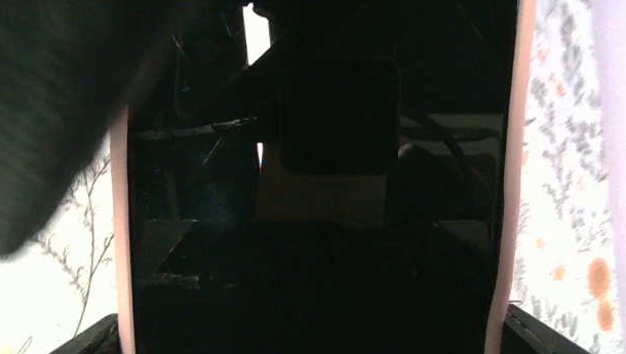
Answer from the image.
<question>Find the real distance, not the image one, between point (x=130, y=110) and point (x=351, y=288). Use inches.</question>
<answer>2 in</answer>
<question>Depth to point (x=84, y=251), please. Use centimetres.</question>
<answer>22 cm</answer>
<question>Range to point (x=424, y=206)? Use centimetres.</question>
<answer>8 cm</answer>
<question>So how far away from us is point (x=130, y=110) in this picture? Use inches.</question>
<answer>3 in</answer>
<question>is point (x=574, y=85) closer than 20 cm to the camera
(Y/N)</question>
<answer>N</answer>
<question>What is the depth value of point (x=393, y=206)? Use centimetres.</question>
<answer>8 cm</answer>
